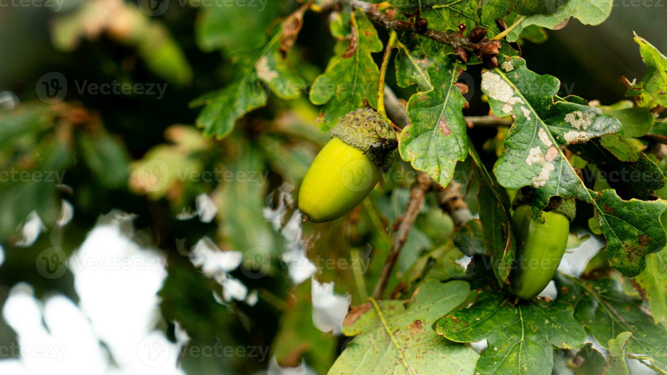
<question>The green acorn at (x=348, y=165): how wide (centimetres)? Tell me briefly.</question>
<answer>The true width of the green acorn at (x=348, y=165) is 1.5 centimetres.</answer>
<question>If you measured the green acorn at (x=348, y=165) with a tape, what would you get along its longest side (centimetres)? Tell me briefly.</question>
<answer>The true length of the green acorn at (x=348, y=165), not its pixel size, is 3.0 centimetres.</answer>
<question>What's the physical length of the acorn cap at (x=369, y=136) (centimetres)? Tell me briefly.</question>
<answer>Physically, the acorn cap at (x=369, y=136) is about 1.6 centimetres in length.</answer>
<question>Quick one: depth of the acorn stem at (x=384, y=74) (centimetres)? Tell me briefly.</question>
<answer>The acorn stem at (x=384, y=74) is at a depth of 16.7 centimetres.</answer>
